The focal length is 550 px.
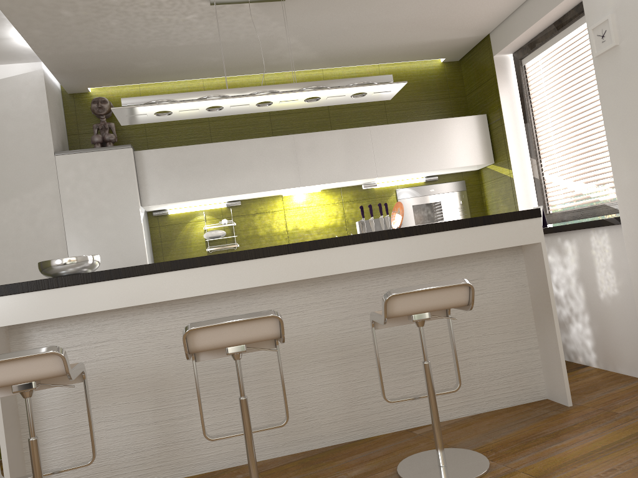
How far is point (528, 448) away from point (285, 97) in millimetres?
2236

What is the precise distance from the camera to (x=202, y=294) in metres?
2.79

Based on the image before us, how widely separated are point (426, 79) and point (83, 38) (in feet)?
9.57

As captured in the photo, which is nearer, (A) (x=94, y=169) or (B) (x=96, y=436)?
(B) (x=96, y=436)

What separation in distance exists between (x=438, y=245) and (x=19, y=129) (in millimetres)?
3052

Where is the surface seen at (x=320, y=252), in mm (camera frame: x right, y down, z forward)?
(8, 71, 2915)

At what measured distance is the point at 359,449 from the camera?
2.94m

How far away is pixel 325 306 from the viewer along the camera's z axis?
311 centimetres

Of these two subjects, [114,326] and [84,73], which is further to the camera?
[84,73]

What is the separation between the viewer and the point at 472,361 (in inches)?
128

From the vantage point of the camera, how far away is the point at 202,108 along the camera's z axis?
3.16 m

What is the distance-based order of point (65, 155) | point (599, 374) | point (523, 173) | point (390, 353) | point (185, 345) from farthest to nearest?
point (523, 173) → point (65, 155) → point (599, 374) → point (390, 353) → point (185, 345)

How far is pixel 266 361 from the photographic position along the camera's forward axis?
3.03 m

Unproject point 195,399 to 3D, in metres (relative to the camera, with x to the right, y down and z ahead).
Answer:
(-0.66, 0.86, 2.95)

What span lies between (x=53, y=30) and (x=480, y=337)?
3190 mm

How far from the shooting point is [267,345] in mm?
2599

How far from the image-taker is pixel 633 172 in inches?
122

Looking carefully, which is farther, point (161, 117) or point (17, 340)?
point (161, 117)

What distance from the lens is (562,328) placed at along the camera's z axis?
13.7 feet

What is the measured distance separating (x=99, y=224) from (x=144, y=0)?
1618mm

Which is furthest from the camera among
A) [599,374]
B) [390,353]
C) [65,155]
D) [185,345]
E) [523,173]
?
[523,173]

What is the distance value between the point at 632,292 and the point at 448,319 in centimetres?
146

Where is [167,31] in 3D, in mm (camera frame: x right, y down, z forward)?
(-999, -1368, 3637)
